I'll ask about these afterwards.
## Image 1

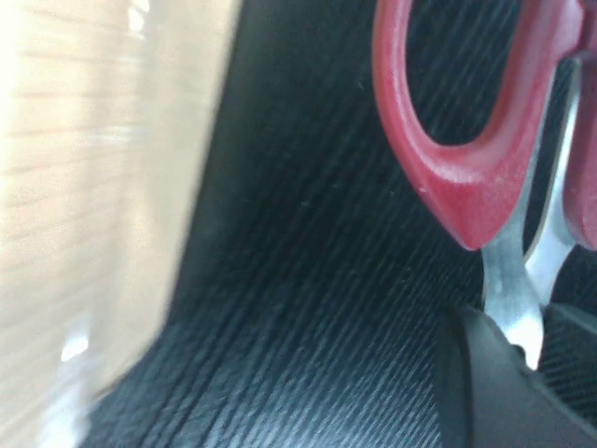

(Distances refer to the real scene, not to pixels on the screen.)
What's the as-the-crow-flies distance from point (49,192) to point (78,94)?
3.7 centimeters
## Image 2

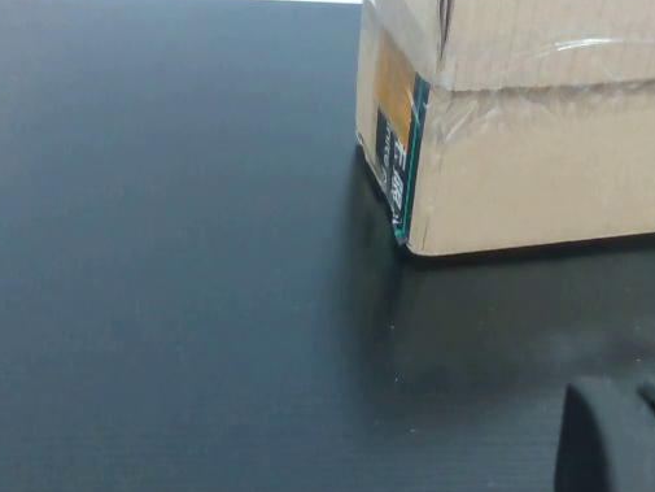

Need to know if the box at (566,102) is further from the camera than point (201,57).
no
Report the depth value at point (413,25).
30.2 centimeters
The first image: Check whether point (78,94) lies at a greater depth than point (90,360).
no
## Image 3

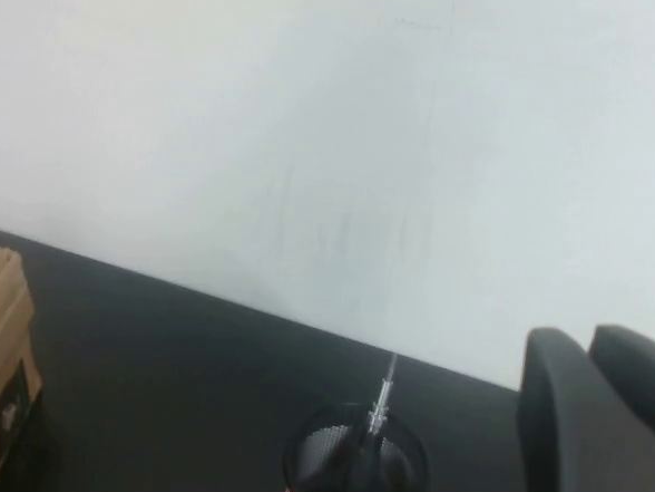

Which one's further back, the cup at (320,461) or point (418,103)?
point (418,103)
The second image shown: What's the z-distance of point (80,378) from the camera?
29.0 centimeters
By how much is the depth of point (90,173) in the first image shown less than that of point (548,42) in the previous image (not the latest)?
7.6 centimeters
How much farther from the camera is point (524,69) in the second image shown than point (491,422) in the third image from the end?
22.0 centimeters
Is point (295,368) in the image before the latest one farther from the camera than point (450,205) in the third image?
no
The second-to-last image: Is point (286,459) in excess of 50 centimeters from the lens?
no
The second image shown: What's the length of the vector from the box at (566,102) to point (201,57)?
26.5 centimeters
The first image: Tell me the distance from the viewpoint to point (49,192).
20.6 centimeters
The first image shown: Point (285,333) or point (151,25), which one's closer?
point (151,25)
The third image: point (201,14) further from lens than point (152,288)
no
